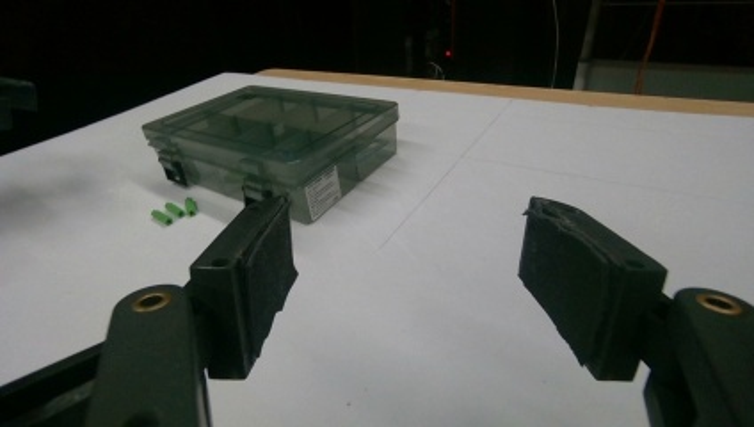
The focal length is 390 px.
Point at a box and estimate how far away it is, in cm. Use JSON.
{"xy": [228, 139], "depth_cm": 29.8}
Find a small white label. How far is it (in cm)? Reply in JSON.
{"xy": [322, 189], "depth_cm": 27.9}
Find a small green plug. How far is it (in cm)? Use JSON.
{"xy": [159, 216], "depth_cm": 30.6}
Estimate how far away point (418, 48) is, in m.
1.918
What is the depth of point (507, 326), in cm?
19.3
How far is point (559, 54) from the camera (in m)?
1.546
